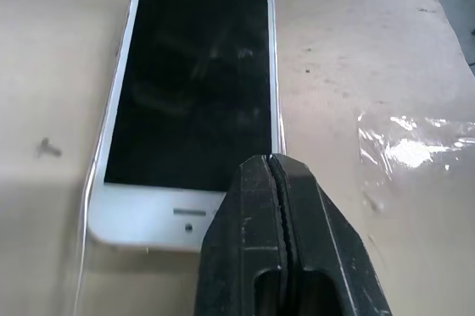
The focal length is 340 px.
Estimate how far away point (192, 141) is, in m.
0.107
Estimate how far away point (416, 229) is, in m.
0.111
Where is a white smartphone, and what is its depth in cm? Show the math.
Location: (192, 109)
Edge pixels: (112, 88), (280, 127)
Apparent span = √((280 - 112)² + (127 - 88)²) = 172 px
Physical span ≈ 5.9 cm
Depth = focal length · physical span / apparent span = 340 · 5.9 / 172 = 11.7 cm
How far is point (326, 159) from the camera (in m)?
0.121
